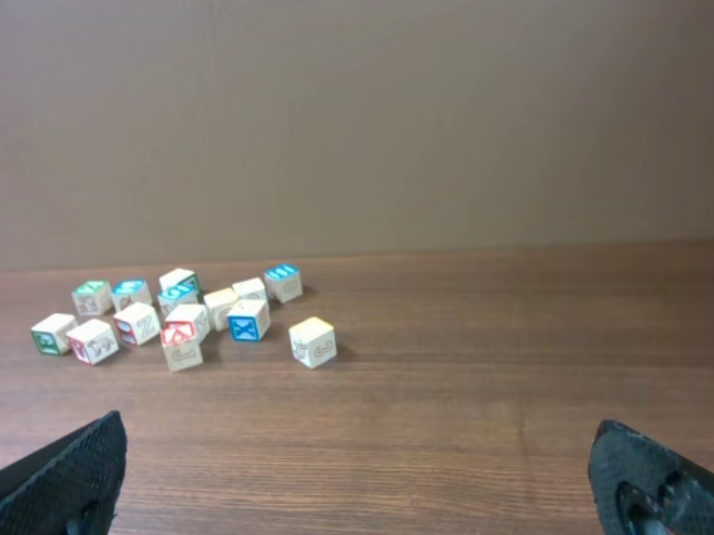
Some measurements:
(1) Range to point <79, 31>? [inches] Return JSON.
Solution: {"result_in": 21.6}
(2) am i right that point <109, 407> is further from camera than point <682, 213>
Return JSON.
Solution: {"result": false}
(3) Which of these is closer to the viewer: point <496, 42> or point <482, 412>? Return JSON.
Solution: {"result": "point <482, 412>"}
(4) 10 inches: is point <661, 121> farther than that from the camera? Return JSON.
Solution: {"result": true}
(5) Depth to point <213, 494>, please. [inches] Return JSON.
Solution: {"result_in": 12.2}
